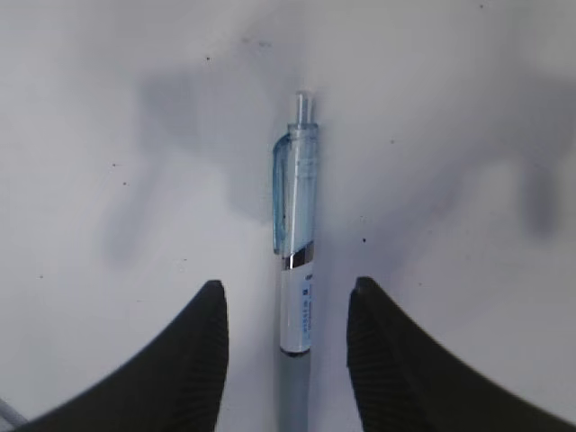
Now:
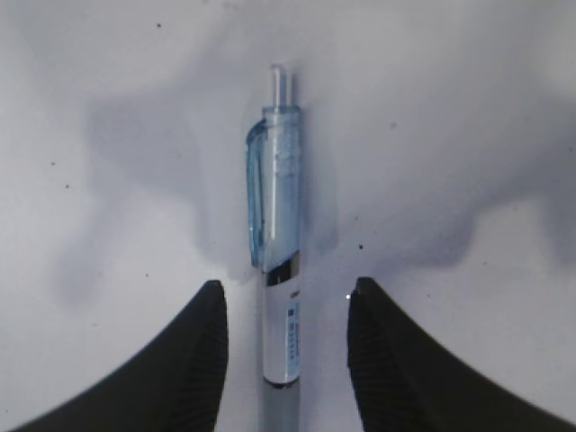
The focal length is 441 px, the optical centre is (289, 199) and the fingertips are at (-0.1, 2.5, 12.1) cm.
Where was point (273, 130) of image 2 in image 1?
[296, 142]
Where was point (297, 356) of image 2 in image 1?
[309, 330]
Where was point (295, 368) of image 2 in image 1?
[308, 340]
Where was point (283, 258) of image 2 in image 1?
[300, 247]
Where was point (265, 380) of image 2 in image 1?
[281, 349]
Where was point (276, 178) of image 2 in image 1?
[297, 180]
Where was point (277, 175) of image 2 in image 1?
[298, 177]
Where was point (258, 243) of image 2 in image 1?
[280, 234]
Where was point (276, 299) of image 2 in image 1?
[292, 280]
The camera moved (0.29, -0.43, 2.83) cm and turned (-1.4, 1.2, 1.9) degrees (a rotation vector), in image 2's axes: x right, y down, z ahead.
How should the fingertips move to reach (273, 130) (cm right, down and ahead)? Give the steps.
In image 1: (296, 142)
Lens distortion: small
Without the rotation = (296, 142) rotated by (1.4, -1.2, -1.9) degrees = (285, 131)
Shift in x = 285 - 273 = 12 px
Pixels from centre = 285 - 289 = -4 px
Depth = (focal length * move right - pixels from centre * move ahead) / shift = (441 * 0.29 - (-4) * 2.83) / 12 = (127.89 - (-11.32)) / 12 = 139.21 / 12 = 11.6 cm
Right of the camera = (x - centre x) * depth / focal length = (273 - 289) * 11.6 / 441 = -0.4 cm
Down from the camera = (y - centre y) * depth / focal length = (130 - 199) * 11.6 / 441 = -1.8 cm
Offset = (right, down, depth) - fingertips = (-0.4, -1.8, 11.6) - (-0.1, 2.5, 12.1) = (-0.3, -4.3, -0.5) cm
Between the fingers? no
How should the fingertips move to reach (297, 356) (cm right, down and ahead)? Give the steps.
In image 1: (309, 330)
Lens distortion: small
Without the rotation = (309, 330) rotated by (1.4, -1.2, -1.9) degrees = (304, 318)
Shift in y = 318 - 356 = -38 px
Pixels from centre = 318 - 199 = 119 px
Depth = (focal length * move down - pixels from centre * move ahead) / shift = (441 * (-0.43) - 119 * 2.83) / (-38) = (-189.63 - 336.77) / (-38) = -526.4 / (-38) = 13.9 cm
Right of the camera = (x - centre x) * depth / focal length = (297 - 289) * 13.9 / 441 = 0.3 cm
Down from the camera = (y - centre y) * depth / focal length = (356 - 199) * 13.9 / 441 = 4.9 cm
Offset = (right, down, depth) - fingertips = (0.3, 4.9, 13.9) - (-0.1, 2.5, 12.1) = (0.4, 2.4, 1.8) cm
Between the fingers? no
